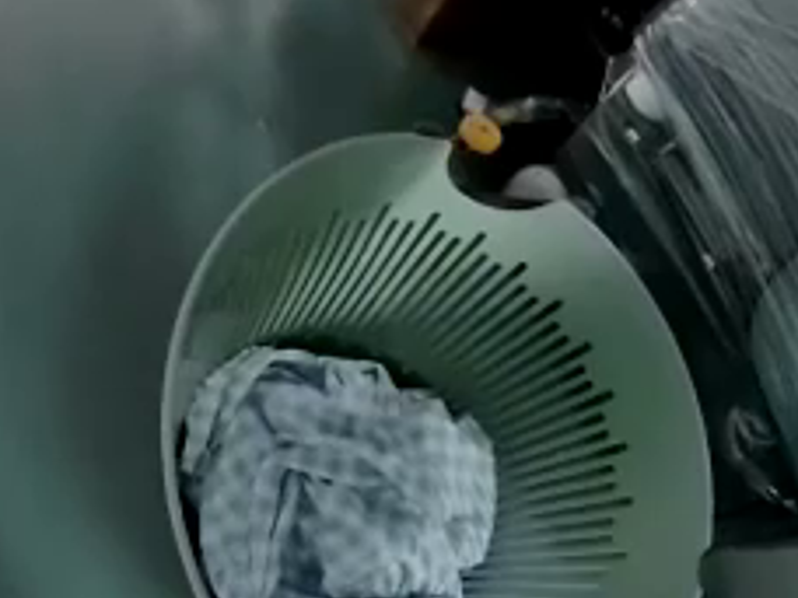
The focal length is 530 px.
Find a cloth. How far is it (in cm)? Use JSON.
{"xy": [337, 480], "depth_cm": 37.4}
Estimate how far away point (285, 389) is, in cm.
43.3
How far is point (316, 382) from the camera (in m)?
0.447
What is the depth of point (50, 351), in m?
0.463
